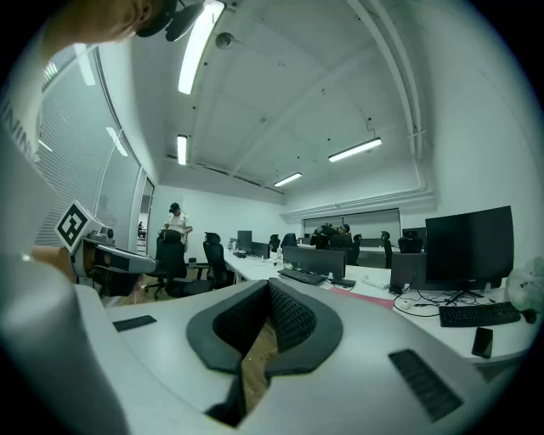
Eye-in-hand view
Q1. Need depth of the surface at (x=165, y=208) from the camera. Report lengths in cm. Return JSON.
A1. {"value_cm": 320.9}

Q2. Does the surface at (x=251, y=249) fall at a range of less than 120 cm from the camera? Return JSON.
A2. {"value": false}

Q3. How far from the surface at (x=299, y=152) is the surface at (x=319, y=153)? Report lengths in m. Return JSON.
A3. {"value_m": 0.564}

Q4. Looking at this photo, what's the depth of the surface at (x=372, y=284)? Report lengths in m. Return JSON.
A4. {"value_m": 0.757}

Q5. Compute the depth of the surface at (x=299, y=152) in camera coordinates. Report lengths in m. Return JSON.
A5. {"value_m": 3.424}

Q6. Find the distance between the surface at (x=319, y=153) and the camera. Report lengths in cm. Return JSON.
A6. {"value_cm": 334.3}

